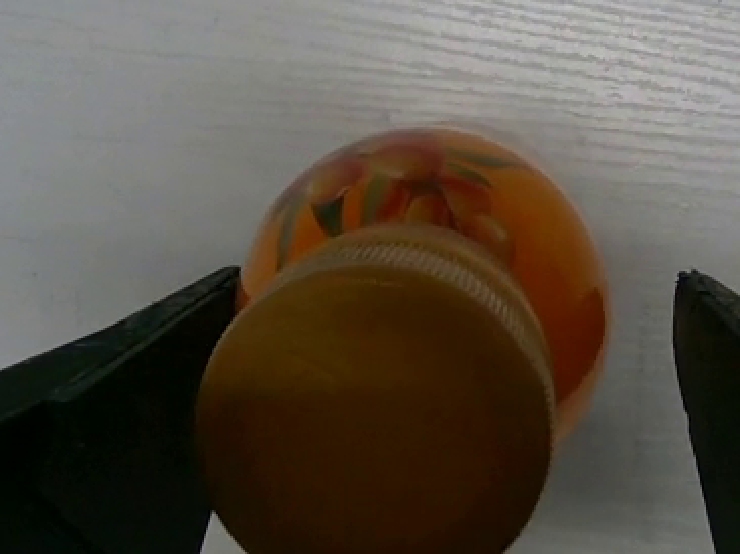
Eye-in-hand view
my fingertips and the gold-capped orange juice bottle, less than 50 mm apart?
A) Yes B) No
B)
